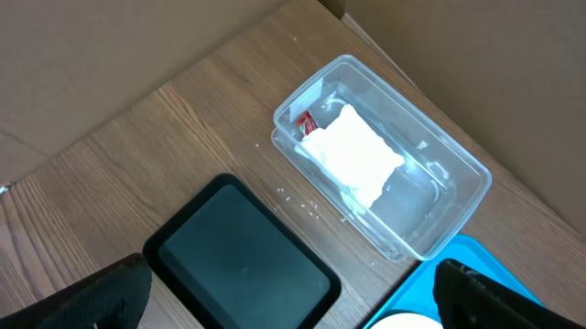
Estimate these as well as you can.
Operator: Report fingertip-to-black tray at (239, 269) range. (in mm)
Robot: 419
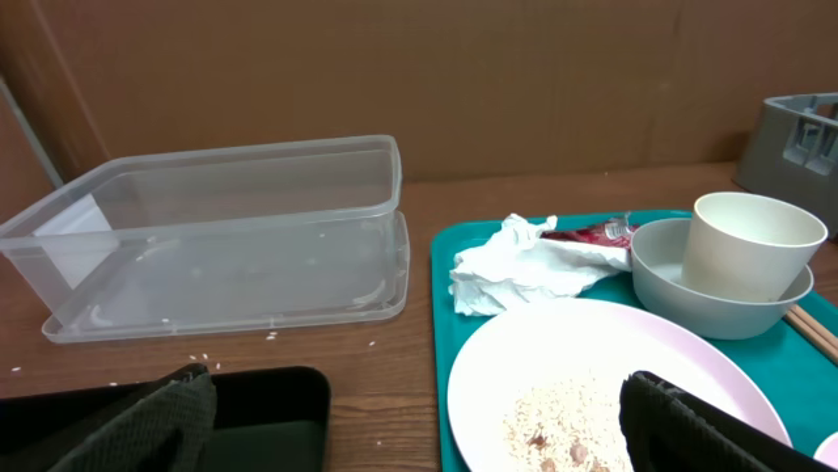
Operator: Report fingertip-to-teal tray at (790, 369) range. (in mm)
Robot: 324
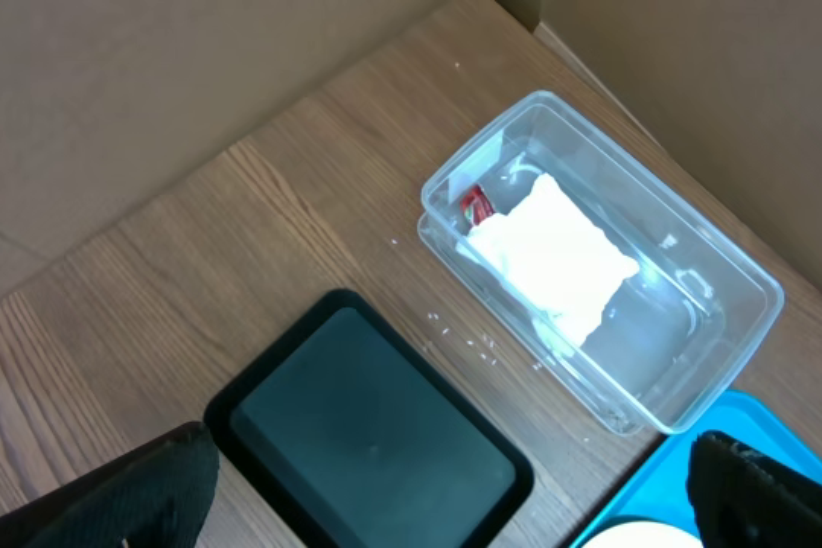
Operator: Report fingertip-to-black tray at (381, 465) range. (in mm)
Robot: 417
